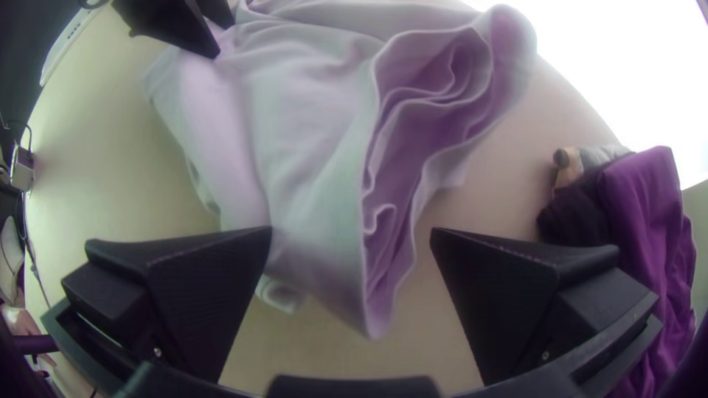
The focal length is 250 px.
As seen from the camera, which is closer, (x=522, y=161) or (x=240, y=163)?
(x=240, y=163)

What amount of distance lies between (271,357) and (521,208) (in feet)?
0.783

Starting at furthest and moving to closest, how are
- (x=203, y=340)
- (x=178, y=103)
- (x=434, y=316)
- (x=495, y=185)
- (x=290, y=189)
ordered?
(x=495, y=185), (x=434, y=316), (x=178, y=103), (x=290, y=189), (x=203, y=340)

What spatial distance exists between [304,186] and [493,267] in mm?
75

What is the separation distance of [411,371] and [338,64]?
22.2 cm

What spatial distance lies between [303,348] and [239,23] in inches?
11.49

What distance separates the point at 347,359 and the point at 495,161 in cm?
20.2

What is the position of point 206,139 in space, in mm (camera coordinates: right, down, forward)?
(-82, -16, 122)

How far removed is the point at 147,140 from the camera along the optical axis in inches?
7.43

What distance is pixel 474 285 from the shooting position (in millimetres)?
71

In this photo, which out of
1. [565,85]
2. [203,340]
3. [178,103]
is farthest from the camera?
[565,85]

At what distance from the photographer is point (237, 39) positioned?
176 millimetres

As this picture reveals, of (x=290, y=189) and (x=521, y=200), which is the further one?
(x=521, y=200)

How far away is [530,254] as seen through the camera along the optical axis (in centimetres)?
5.0

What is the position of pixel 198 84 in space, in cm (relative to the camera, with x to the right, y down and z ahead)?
(-10.3, -5.6, 13.8)

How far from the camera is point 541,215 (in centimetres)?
17.7

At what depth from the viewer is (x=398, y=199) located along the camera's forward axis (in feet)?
0.366

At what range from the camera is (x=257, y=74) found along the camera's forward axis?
5.62 inches

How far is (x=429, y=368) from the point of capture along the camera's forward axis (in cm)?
14.6

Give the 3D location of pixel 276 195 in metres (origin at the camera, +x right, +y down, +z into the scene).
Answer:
(-0.034, 0.012, 0.106)

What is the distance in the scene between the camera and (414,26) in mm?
123

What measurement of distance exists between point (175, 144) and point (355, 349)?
0.753 feet

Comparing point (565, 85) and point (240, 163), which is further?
point (565, 85)
